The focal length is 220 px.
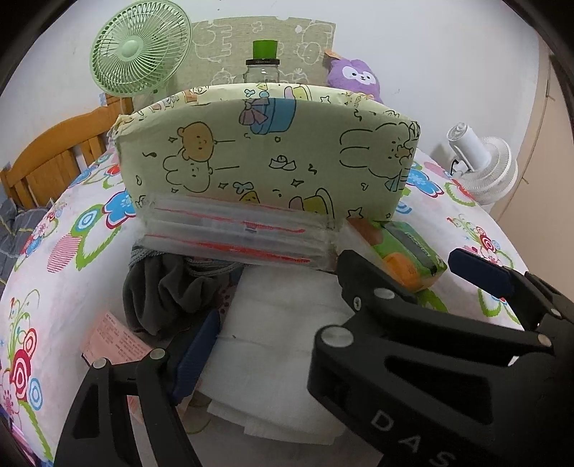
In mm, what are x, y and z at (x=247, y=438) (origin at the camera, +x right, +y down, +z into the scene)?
(-20, 89, 76)

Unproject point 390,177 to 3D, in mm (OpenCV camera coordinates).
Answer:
(67, -48, 129)

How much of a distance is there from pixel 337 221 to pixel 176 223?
0.105 metres

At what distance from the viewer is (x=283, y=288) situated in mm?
109

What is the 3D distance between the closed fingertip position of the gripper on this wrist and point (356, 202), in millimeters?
83

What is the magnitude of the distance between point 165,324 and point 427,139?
871 mm

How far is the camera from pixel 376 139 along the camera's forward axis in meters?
0.108

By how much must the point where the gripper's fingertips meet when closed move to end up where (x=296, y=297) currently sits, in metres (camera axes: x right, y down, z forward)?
(0.003, -0.012, -0.025)

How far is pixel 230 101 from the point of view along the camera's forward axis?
0.089 m

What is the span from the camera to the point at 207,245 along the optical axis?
3.88 inches

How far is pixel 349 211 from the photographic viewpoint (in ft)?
0.486

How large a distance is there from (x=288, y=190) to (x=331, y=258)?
4.9 cm

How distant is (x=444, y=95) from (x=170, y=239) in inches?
34.38

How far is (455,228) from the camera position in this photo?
7.68 inches

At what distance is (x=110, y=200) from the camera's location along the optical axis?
0.647ft

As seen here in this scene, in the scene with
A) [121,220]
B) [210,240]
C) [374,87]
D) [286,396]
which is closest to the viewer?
[286,396]

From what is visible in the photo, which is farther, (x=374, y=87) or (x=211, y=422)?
(x=374, y=87)

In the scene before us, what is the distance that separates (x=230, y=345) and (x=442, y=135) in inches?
35.69

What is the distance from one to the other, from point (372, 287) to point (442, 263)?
3.36 inches

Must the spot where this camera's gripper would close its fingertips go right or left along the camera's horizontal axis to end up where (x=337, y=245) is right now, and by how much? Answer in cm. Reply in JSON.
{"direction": "right", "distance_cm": 2.7}

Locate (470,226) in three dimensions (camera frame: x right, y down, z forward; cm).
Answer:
(22.2, -3.0, 20.3)

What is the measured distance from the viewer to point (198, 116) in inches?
3.54

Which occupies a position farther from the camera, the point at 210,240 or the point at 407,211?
the point at 407,211

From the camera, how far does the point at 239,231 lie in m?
0.104

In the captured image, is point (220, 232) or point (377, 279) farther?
point (220, 232)

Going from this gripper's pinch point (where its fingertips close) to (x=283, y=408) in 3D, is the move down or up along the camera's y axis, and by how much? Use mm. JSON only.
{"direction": "down", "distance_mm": 29}

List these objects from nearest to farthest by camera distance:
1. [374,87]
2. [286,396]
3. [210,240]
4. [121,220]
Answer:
[286,396] < [210,240] < [121,220] < [374,87]
